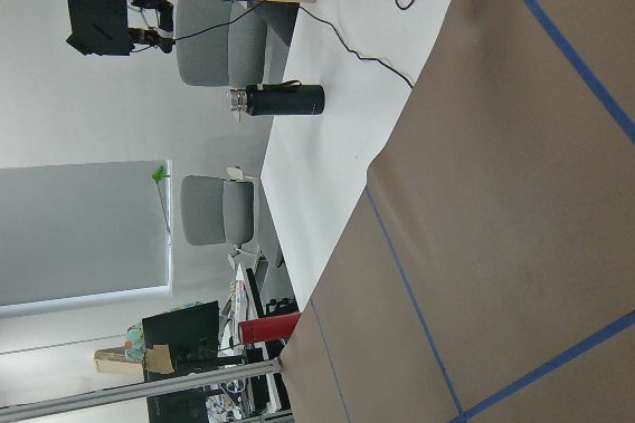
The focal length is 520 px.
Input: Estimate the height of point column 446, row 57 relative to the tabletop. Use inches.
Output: 0.0 inches
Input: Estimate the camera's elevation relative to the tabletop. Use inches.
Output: 15.6 inches
